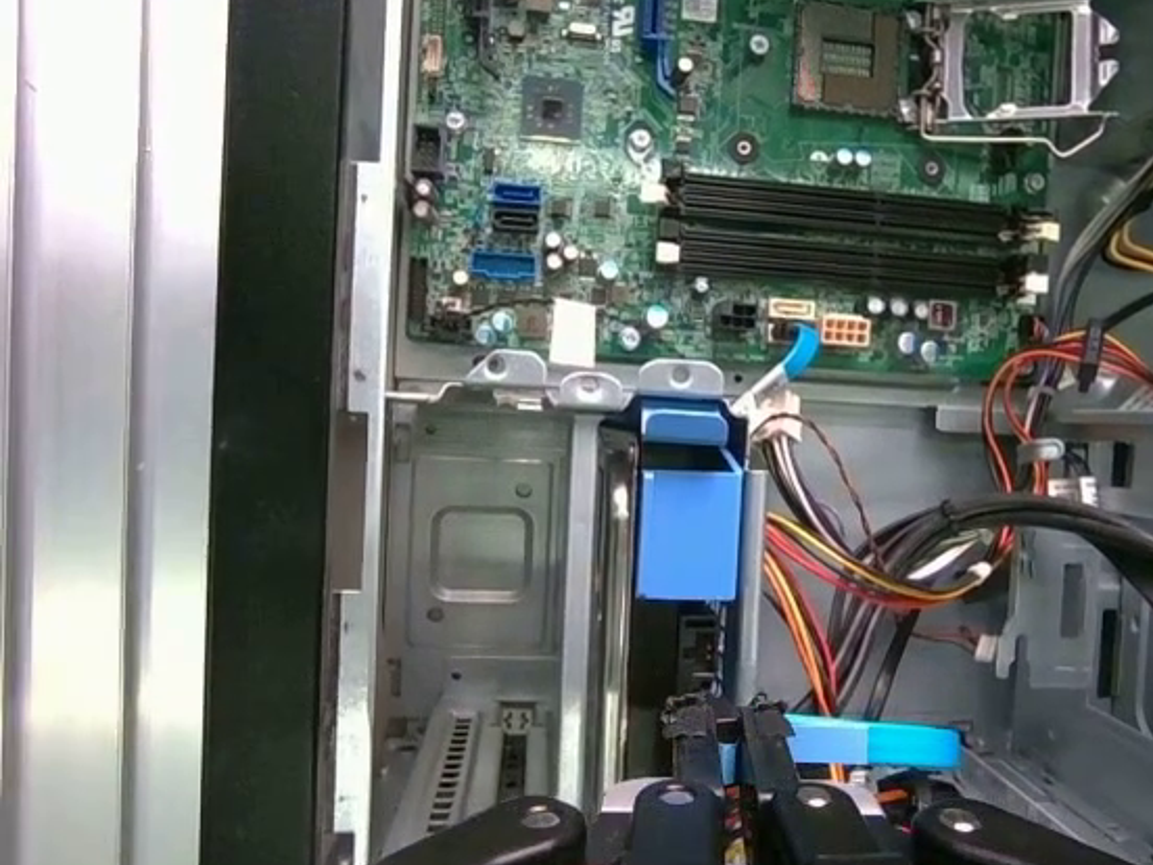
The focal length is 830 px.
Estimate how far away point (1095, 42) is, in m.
0.300
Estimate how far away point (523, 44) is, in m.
0.293
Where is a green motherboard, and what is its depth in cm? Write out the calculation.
Position in the image: (661, 134)
Opposite edges: (413, 123), (1047, 156)
Size in pixels = √((1047 − 413)² + (156 − 123)²) = 635 px
Actual size ≈ 24.1 cm
Distance from the camera = focal length × actual size / size in pixels = 830 × 24.1 / 635 = 31.5 cm
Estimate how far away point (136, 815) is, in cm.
29.7
